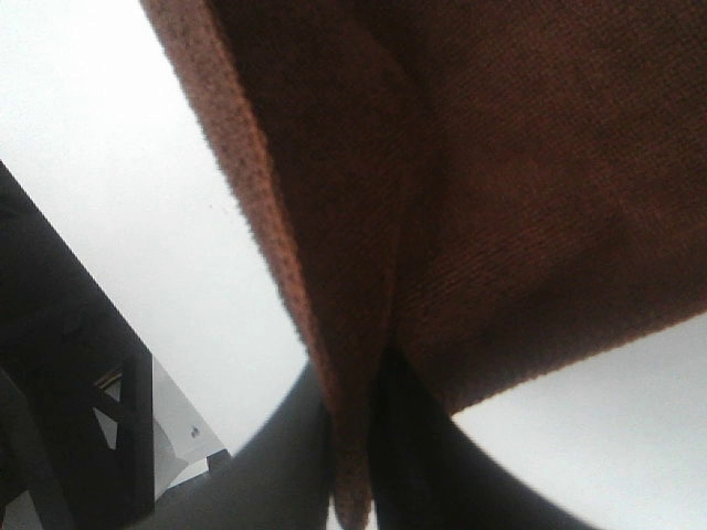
Operator: Estimate how far from the lens the point at (x=118, y=425) is.
Robot: Approx. 0.352 meters.
Operator: Depth reading at the point at (x=285, y=498)?
Robot: Approx. 0.066 meters.
Operator: Check which of the point at (x=703, y=391) and the point at (x=243, y=470) is farther from the camera.
Robot: The point at (x=703, y=391).
Operator: From this vantage point, how far off is the point at (x=171, y=253)?
Robot: Approx. 0.174 meters.
